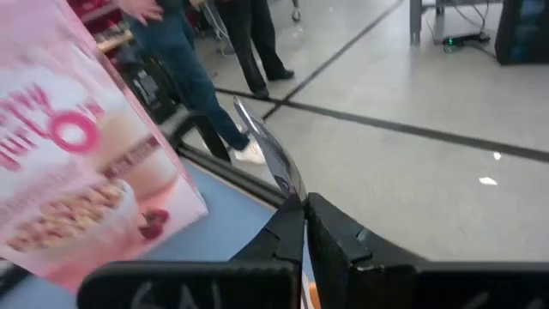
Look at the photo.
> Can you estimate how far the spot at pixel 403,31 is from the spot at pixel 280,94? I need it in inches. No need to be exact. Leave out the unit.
49
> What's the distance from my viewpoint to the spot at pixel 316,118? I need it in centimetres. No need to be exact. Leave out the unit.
186
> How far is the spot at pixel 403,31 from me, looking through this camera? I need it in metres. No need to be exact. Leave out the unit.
2.41
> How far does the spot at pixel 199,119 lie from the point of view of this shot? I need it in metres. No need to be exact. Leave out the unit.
0.52
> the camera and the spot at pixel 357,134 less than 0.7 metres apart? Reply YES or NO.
NO.
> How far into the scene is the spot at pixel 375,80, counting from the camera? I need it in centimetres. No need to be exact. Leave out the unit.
199
